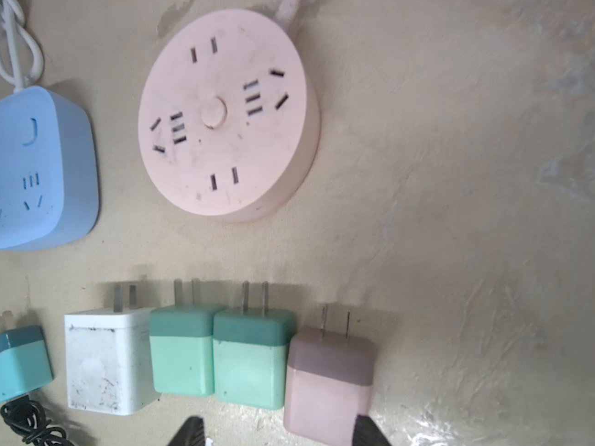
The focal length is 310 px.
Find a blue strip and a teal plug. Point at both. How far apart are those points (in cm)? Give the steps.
Blue strip: at (30, 167), depth ≈ 20.6 cm
Teal plug: at (13, 362), depth ≈ 22.2 cm
Offset across the image ≈ 12.9 cm
Depth offset = 22.2 − 20.6 = 1.6 cm
Distance = √(offset across the image² + depth offset²) = √(12.9² + 1.6²) = 13.0 cm
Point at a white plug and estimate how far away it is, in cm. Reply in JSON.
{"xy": [108, 362], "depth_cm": 18.4}
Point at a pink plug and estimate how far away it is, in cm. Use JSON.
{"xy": [327, 386], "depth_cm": 14.8}
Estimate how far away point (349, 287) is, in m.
0.169
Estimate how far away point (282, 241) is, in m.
0.181
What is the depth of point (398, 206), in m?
0.160
